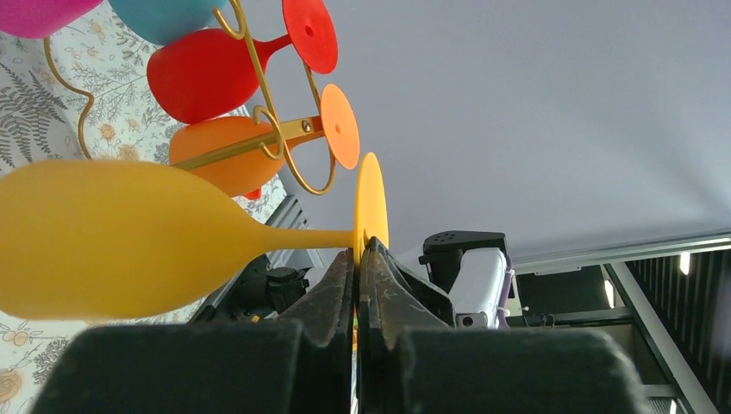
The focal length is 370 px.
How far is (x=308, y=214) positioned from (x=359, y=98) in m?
0.33

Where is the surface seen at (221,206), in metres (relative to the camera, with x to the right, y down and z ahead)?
(-0.065, -0.002, 0.165)

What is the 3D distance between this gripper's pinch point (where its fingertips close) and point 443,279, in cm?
43.7

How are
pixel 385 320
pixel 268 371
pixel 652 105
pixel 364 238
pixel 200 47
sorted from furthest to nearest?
pixel 652 105, pixel 200 47, pixel 364 238, pixel 385 320, pixel 268 371

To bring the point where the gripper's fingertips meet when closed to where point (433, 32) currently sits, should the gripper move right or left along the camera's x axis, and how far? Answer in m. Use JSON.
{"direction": "right", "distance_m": 0.124}

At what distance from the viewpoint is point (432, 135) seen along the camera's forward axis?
0.78 m

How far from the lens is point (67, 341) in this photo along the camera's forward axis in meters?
0.40

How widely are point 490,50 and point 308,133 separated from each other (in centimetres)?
53.3

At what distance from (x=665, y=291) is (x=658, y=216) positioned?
312.2 centimetres

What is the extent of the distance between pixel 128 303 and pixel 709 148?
3.064 ft

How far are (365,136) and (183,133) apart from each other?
1.627 ft

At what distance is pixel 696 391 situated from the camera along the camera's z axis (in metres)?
2.81

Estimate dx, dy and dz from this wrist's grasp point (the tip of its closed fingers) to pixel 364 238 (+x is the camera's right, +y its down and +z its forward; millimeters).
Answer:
(1, -8, -8)

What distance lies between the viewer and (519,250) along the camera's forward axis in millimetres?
886

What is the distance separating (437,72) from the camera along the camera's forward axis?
2.348 feet

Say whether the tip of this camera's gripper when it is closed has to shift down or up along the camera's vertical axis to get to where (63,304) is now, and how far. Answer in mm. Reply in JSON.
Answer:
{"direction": "down", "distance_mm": 21}

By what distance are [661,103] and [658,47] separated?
102 mm

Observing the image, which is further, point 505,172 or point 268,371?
point 505,172

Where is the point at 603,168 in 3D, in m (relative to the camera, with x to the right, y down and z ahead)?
(0.482, -0.086, 0.749)

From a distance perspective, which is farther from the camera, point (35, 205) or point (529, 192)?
point (529, 192)

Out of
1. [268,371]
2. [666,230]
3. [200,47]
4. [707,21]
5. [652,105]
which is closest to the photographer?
[268,371]

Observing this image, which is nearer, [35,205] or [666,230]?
[35,205]

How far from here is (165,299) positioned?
155mm

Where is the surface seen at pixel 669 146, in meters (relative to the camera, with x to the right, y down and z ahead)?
(0.580, -0.124, 0.704)

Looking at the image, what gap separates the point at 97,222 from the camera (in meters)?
0.15

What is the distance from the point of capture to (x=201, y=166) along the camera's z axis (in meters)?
0.32

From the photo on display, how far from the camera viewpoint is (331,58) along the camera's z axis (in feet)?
1.08
